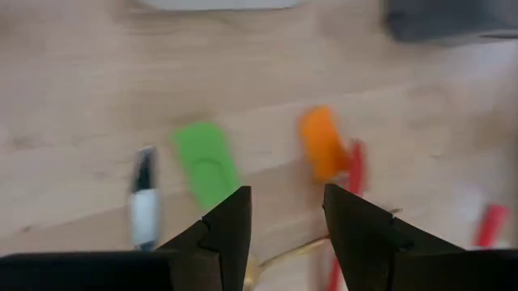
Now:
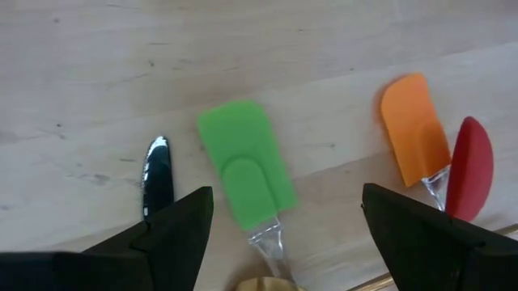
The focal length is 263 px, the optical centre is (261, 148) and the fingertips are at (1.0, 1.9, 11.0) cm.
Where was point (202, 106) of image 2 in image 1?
[176, 125]
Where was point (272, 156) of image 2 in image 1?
[225, 160]
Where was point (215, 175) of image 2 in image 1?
[184, 173]
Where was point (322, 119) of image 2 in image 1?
[260, 134]
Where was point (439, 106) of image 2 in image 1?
[340, 129]
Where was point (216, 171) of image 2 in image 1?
[185, 171]
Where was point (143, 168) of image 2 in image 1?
[132, 167]
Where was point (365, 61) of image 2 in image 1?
[290, 96]
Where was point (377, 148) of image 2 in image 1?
[298, 155]
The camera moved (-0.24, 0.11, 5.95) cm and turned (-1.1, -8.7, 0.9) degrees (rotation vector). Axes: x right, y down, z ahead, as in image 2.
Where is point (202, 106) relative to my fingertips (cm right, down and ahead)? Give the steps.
In image 1: (176, 125)
Lens distortion: small
With the camera's turn undone = (176, 125) rotated by (1.1, 8.7, -0.9) degrees = (218, 122)
Parallax in x = 218 - 202 = 16 px
Pixels from centre = 218 - 261 = -43 px
Depth = (focal length * move right - pixels from centre * move ahead) / parallax = (263 * (-0.24) - (-43) * 5.95) / 16 = (-63.12 - (-255.85)) / 16 = 192.73 / 16 = 12.0 cm
Right of the camera = (x - centre x) * depth / focal length = (202 - 261) * 12.0 / 263 = -2.7 cm
Down from the camera = (y - centre y) * depth / focal length = (106 - 148) * 12.0 / 263 = -1.9 cm
Offset = (right, down, depth) - fingertips = (-2.7, -1.9, 12.0) - (1.0, 1.9, 11.0) = (-3.7, -3.8, 1.0) cm
Between the fingers? no
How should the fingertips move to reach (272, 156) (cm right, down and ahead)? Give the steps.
In image 1: (225, 160)
Lens distortion: small
With the camera's turn undone = (225, 160) rotated by (1.1, 8.7, -0.9) degrees = (265, 155)
Parallax in x = 265 - 272 = -7 px, too small to triangulate
Depth ~ 12.7 cm
Right of the camera = (x - centre x) * depth / focal length = (272 - 261) * 12.7 / 263 = 0.5 cm
Down from the camera = (y - centre y) * depth / focal length = (156 - 148) * 12.7 / 263 = 0.4 cm
Offset = (right, down, depth) - fingertips = (0.5, 0.4, 12.7) - (1.0, 1.9, 11.0) = (-0.5, -1.5, 1.7) cm
Between the fingers? no
